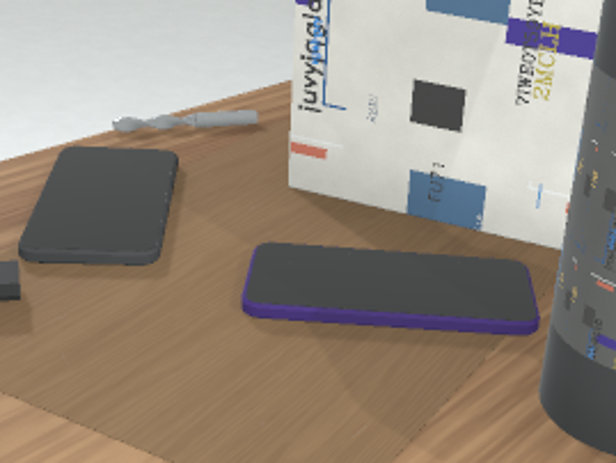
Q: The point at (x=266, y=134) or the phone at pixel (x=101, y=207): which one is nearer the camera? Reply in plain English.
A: Between the point at (x=266, y=134) and the phone at pixel (x=101, y=207), the one closer to the camera is the phone at pixel (x=101, y=207).
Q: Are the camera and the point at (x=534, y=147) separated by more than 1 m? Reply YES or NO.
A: NO
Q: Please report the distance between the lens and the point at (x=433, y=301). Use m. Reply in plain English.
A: The camera sees the point at (x=433, y=301) at a depth of 0.55 m.
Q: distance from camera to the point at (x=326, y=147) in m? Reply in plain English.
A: Measured from the camera, the point at (x=326, y=147) is 0.66 m away.
